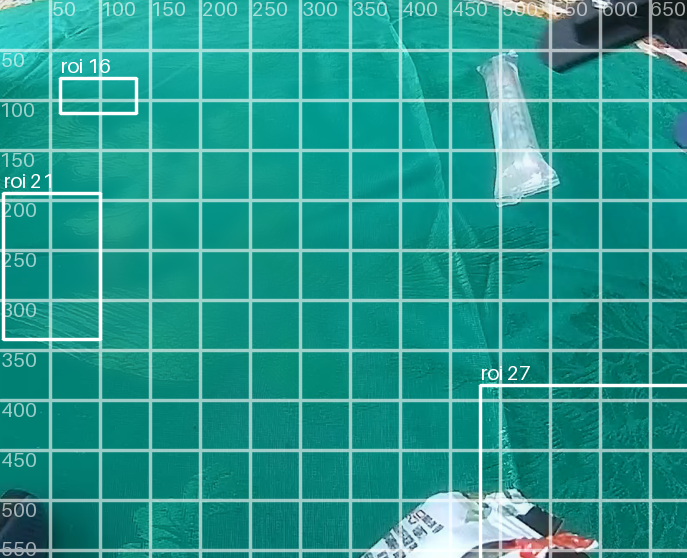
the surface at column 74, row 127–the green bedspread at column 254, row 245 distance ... 124 mm
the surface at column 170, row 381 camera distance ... 126 mm
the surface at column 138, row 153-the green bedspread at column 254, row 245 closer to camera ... The green bedspread at column 254, row 245
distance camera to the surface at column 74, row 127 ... 211 mm
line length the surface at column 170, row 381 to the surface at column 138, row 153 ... 115 mm
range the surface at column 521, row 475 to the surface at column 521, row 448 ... 8 mm
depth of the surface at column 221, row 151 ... 202 mm
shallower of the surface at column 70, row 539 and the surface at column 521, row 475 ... The surface at column 70, row 539
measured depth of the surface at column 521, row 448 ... 125 mm
